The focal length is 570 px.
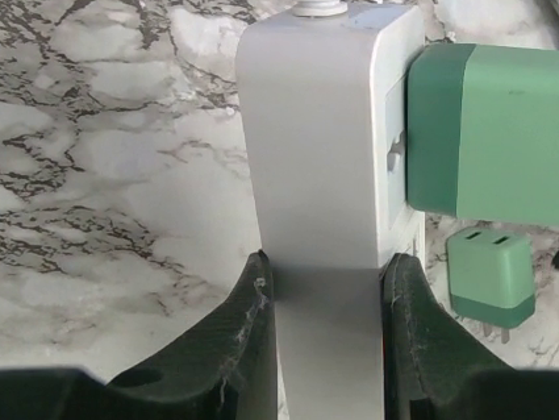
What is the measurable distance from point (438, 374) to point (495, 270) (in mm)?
225

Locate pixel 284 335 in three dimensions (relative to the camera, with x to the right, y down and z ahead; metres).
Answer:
(0.002, 0.032, 0.147)

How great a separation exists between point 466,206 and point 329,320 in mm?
44

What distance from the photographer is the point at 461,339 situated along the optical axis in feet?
0.29

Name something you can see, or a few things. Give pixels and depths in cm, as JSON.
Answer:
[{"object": "white power strip", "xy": [315, 136], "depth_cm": 11.8}, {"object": "large green plug", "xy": [512, 136], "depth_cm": 12.4}]

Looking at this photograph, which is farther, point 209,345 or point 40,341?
point 40,341

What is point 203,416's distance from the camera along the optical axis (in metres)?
0.07

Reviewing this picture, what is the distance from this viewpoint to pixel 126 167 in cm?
20.2

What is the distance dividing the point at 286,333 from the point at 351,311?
20mm

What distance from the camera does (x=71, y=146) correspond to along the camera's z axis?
0.627ft

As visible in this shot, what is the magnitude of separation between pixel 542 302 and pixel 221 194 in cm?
26.3

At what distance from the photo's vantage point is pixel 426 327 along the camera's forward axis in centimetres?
9.3

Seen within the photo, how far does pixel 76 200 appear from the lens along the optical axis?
0.19 meters

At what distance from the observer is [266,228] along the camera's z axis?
0.13m

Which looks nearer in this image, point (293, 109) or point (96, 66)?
point (293, 109)

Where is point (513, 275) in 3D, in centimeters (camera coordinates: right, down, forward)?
(11.9, 3.4, 27.6)

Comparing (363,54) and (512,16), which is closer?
(363,54)

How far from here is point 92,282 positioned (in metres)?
0.20
